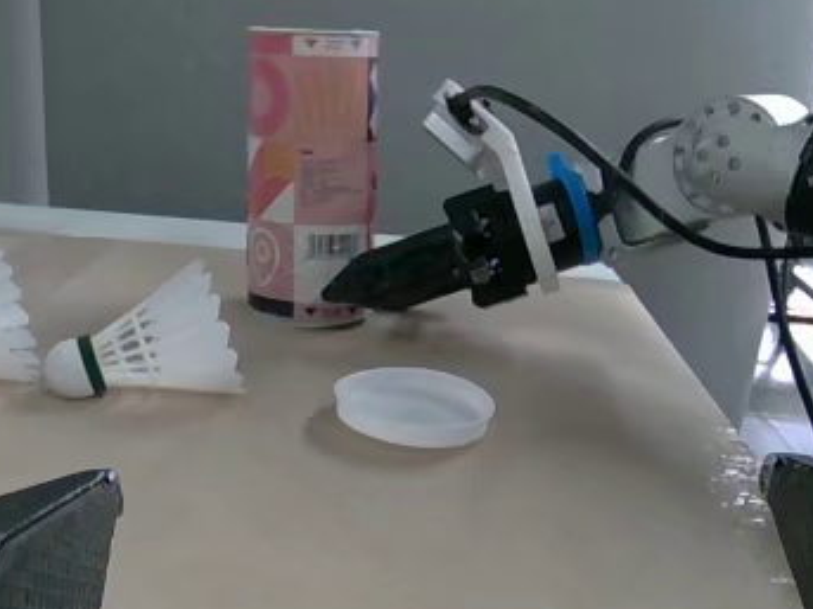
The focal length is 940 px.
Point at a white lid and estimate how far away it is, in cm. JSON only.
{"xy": [406, 406], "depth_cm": 39.6}
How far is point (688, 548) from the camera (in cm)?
31.2
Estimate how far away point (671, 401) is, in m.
0.43
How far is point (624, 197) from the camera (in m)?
0.47
